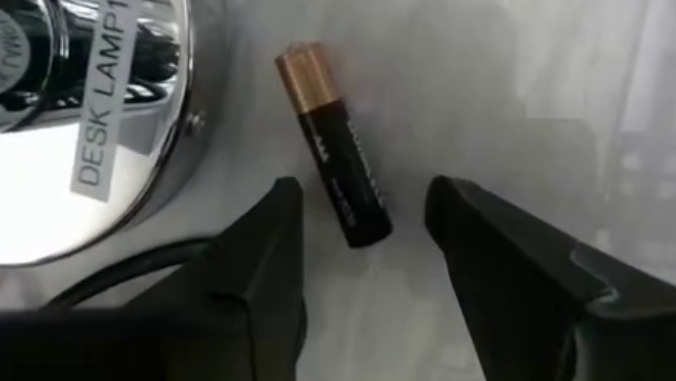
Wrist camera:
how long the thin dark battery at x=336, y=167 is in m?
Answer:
Around 0.045 m.
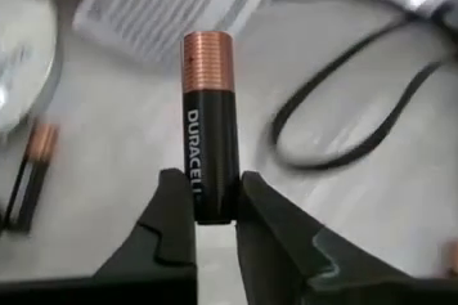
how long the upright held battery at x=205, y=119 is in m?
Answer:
Around 0.049 m.
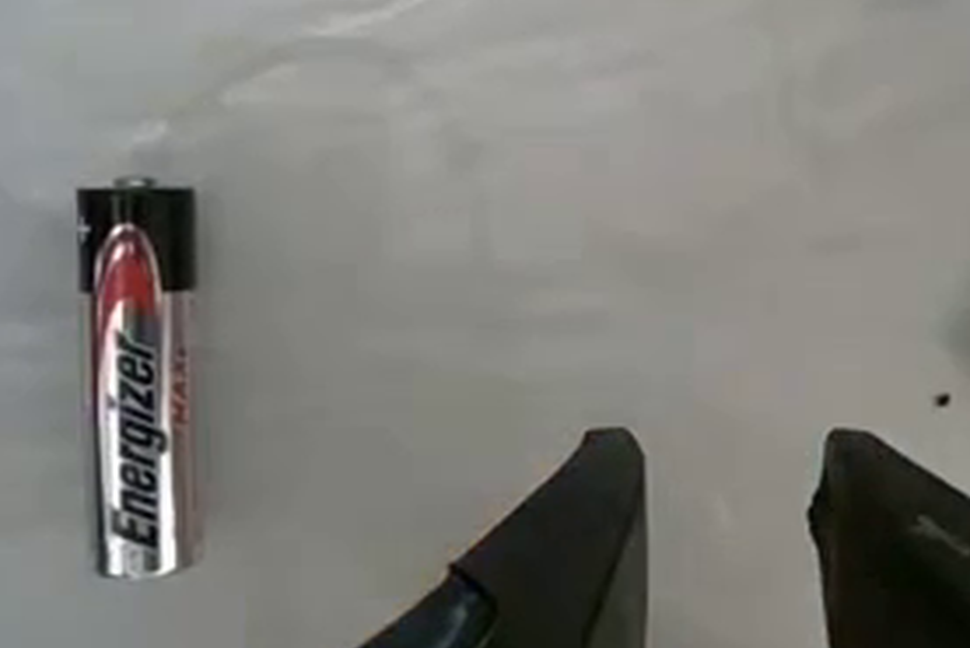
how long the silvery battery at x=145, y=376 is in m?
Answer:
Around 0.052 m.
